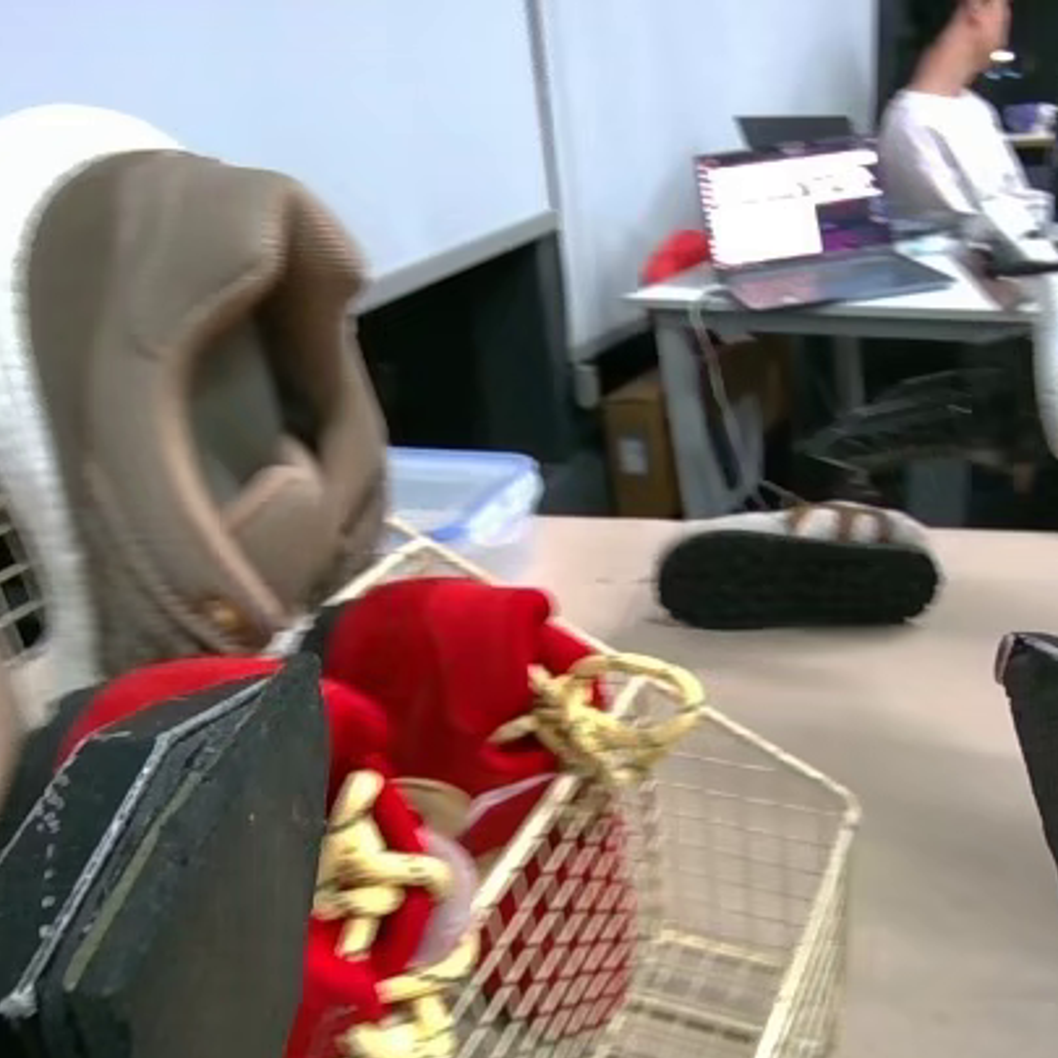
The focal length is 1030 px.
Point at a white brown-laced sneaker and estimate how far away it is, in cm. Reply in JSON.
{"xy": [842, 562], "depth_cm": 54.8}
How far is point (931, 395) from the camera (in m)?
0.48
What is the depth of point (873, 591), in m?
0.55
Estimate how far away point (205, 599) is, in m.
0.23
